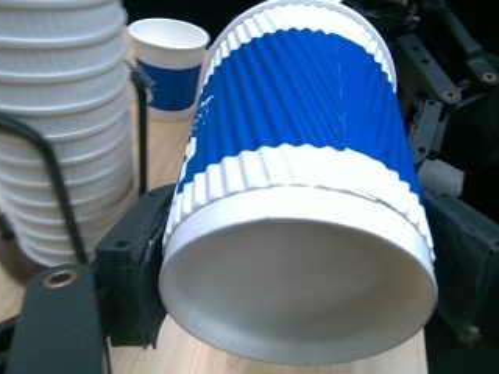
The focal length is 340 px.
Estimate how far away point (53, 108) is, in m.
0.15
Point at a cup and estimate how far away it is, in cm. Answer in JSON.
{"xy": [301, 139], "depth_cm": 6.7}
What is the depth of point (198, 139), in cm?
7.9
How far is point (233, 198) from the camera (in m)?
0.06
